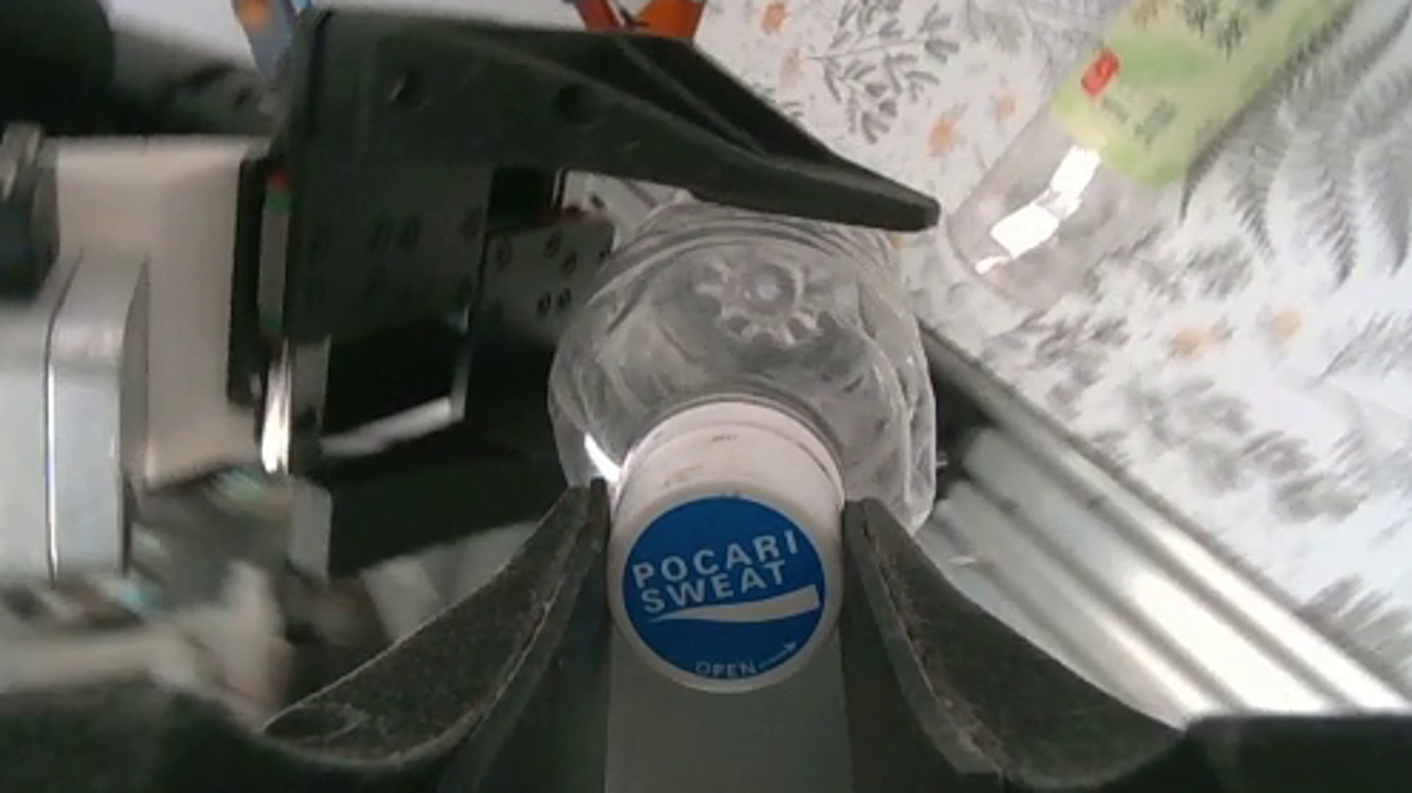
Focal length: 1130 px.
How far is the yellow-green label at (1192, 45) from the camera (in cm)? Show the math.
True size ~ 5.8 cm
Endpoints: (1132, 0), (1256, 93)
Size in the image = sqrt((1256 - 1132)**2 + (93 - 0)**2) = 155 px
Depth = focal length * true size / size in the image = 1130 * 5.8 / 155 = 42.3 cm
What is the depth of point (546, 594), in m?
0.103
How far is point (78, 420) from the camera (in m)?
0.155
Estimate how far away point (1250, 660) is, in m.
0.436
